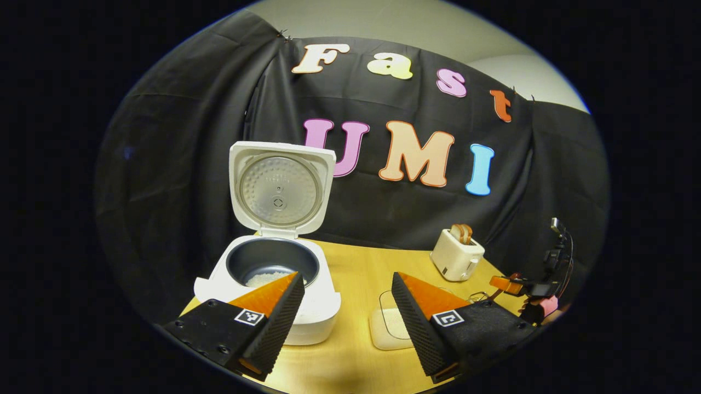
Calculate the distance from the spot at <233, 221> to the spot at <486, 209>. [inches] 48.6 inches
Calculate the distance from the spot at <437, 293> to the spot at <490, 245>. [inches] 35.5 inches
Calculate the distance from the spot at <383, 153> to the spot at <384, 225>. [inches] 14.6 inches
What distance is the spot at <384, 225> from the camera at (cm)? 79.7 centimeters
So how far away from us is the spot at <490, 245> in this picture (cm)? 66.7 centimeters
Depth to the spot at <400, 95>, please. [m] 0.624 meters
